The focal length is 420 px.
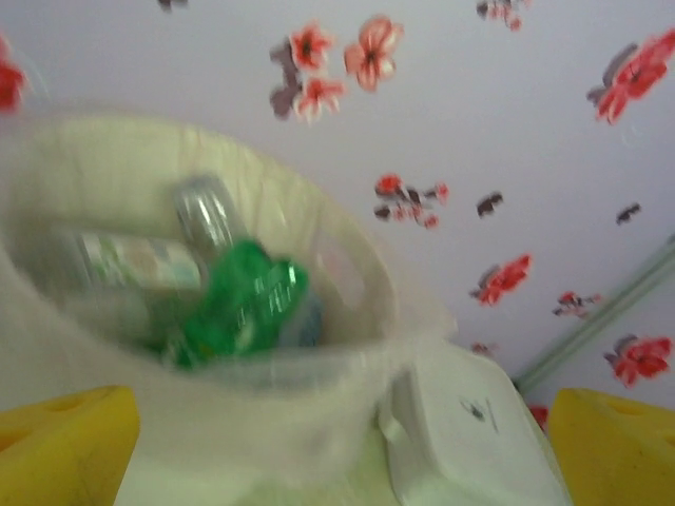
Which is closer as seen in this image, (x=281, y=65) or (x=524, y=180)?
(x=281, y=65)

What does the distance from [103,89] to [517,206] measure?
0.535 meters

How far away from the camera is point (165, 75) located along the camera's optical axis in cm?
38.7

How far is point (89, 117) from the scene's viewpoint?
28.7 cm

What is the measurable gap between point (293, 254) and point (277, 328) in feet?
0.522

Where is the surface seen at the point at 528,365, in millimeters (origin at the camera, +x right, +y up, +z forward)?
(424, -250, 913)

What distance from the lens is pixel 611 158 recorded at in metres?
0.586

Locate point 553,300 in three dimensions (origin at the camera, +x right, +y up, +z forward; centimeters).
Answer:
(40.8, -9.1, 77.9)

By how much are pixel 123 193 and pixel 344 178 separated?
24.8cm

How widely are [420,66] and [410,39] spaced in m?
0.031

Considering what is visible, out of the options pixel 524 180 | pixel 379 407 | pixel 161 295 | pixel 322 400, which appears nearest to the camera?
pixel 322 400

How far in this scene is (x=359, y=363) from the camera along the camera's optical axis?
223mm

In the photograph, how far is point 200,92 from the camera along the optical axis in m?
0.404

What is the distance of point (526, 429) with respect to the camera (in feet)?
2.060

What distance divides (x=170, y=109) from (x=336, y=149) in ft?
0.592

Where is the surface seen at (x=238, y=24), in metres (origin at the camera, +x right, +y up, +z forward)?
(-0.090, 0.208, 0.376)

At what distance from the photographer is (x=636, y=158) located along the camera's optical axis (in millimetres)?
597

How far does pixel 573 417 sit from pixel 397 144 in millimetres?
440

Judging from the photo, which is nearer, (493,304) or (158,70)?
(158,70)

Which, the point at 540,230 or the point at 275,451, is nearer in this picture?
the point at 275,451

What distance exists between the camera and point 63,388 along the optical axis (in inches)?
6.92

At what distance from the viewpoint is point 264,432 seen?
19.8 centimetres

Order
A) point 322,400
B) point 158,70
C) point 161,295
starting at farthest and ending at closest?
1. point 158,70
2. point 161,295
3. point 322,400
